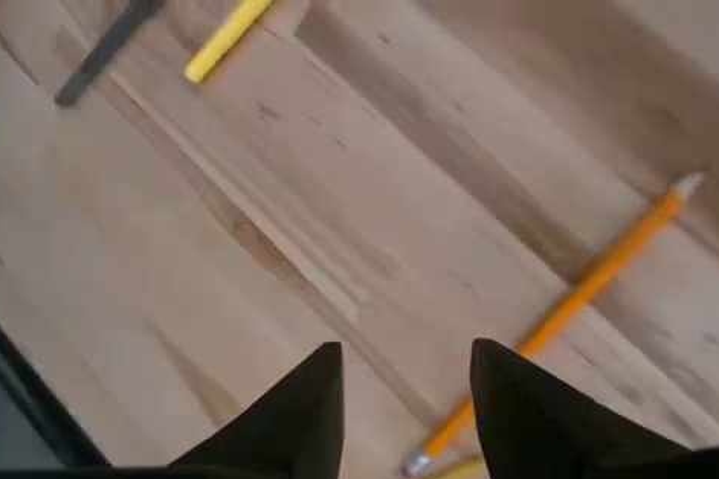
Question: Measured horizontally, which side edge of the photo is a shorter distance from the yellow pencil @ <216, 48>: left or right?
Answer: left

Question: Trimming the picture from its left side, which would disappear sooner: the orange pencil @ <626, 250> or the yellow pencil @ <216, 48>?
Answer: the yellow pencil

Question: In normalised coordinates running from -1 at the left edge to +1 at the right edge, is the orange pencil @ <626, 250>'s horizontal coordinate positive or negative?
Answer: positive

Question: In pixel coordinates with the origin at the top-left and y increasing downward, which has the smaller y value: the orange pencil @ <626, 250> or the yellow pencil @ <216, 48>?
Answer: the yellow pencil

